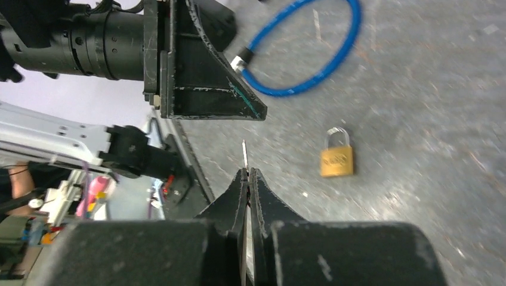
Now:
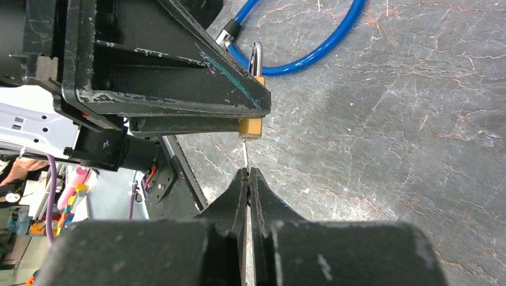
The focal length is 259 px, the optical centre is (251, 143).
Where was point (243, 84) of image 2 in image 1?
[251, 103]
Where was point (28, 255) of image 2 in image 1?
[38, 266]
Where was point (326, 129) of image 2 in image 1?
[322, 142]
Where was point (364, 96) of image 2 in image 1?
[353, 115]
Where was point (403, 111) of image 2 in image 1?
[384, 127]
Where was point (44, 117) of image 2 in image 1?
[83, 126]
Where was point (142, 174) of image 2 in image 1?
[161, 182]
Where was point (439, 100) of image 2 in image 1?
[411, 118]
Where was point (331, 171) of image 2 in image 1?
[326, 178]
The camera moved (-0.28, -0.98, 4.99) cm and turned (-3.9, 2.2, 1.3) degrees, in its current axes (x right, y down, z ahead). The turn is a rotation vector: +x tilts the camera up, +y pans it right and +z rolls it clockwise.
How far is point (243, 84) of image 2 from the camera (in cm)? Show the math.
Same point in image 1: (251, 103)
Lens distortion: small
With the camera's turn undone = (251, 103) rotated by (3.9, -2.2, -1.3) degrees = (240, 85)
Parallax in x = 240 - 243 = -3 px, too small to triangulate
Depth ≈ 12.7 cm
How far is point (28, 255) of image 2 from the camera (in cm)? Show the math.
Same point in image 1: (38, 266)
Lens distortion: small
With the camera's turn undone = (38, 266) rotated by (3.9, -2.2, -1.3) degrees = (30, 253)
Parallax in x = 30 - 28 = 2 px, too small to triangulate
Depth ≈ 431.1 cm
